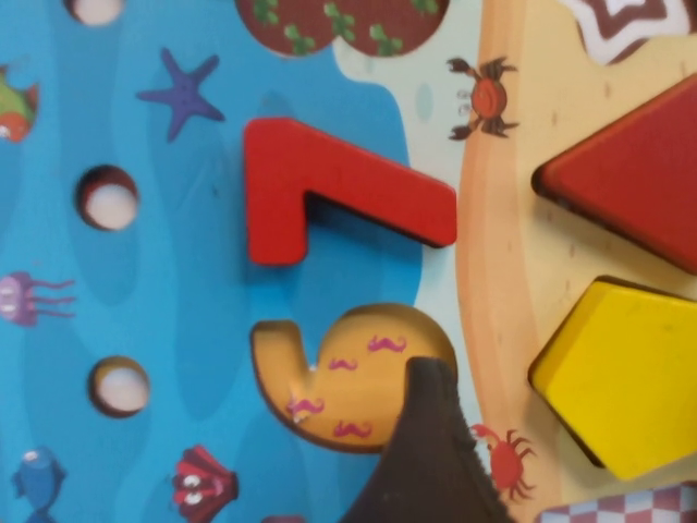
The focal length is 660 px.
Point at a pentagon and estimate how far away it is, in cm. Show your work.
Pixel: (626, 376)
Opposite edges: (612, 278), (612, 473)
Size in the image = 473 − 278 = 195 px
Real size ≈ 3.6 cm
Depth = focal length × real size ÷ size in the image = 660 × 3.6 ÷ 195 = 12.2 cm
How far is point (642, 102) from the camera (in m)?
0.123
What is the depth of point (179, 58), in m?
0.128
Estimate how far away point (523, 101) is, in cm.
12.5
